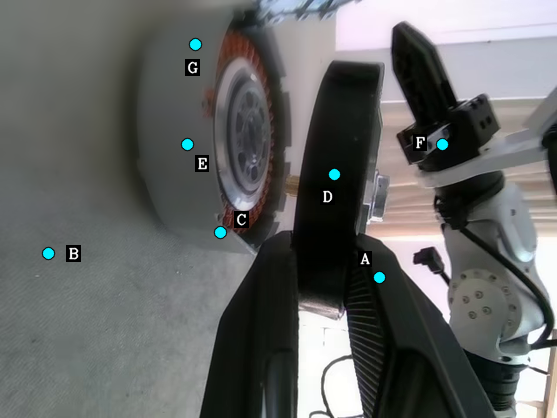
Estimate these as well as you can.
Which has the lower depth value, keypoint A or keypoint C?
keypoint A
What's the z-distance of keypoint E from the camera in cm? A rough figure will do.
around 10 centimetres
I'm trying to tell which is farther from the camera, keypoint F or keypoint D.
keypoint F
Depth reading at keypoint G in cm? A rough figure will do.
around 11 centimetres
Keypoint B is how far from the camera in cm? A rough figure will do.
around 9 centimetres
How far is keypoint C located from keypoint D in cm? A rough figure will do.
around 5 centimetres
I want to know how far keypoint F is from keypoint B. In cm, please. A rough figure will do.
around 22 centimetres
